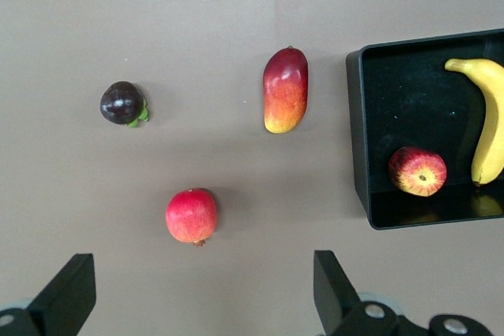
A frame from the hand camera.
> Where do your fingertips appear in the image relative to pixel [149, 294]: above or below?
above
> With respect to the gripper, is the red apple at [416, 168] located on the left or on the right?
right
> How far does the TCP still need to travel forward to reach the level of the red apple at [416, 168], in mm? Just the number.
349
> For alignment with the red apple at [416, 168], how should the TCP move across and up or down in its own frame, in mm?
270 to the right and 37 down
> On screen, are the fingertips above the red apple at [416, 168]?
no
